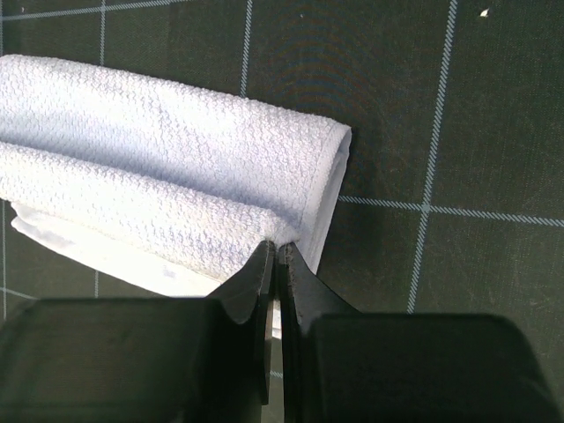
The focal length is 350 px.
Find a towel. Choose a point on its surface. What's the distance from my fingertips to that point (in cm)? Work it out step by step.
Where the fingertips would meet: at (276, 252), depth ≈ 14.9 cm
Towel: at (155, 181), depth ≈ 17.0 cm
Ahead = object depth − fingertip depth = 17.0 − 14.9 = 2.1 cm
Right of the fingertips ≈ -6.0 cm
Down from the fingertips ≈ -3.3 cm
Distance = √(ahead² + right² + down²) = √(2.1² + (-6.0)² + (-3.3)²) = 7.2 cm
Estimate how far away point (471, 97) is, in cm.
15.6
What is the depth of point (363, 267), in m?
0.180
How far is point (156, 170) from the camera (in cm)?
19.6
